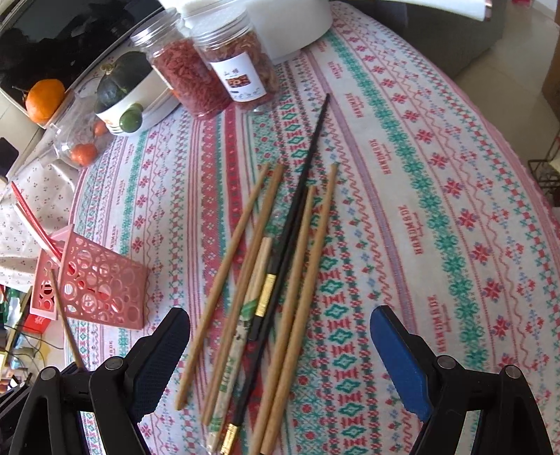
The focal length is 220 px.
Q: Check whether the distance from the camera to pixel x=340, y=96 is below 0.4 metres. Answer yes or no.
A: yes
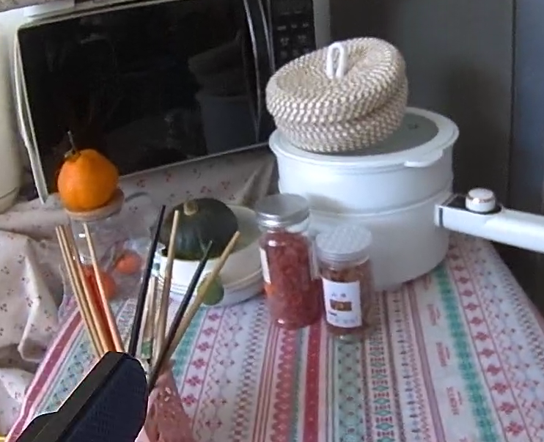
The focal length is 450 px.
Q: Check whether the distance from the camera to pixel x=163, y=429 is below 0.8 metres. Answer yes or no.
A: yes
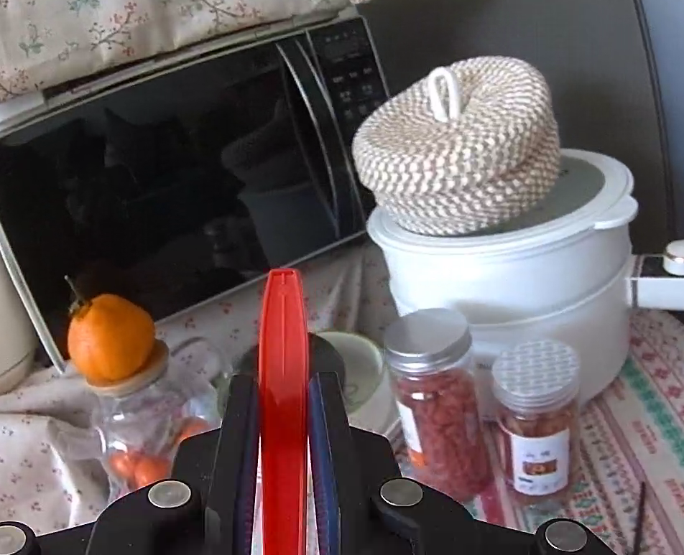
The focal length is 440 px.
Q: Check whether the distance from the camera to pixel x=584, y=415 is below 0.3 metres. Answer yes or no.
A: no
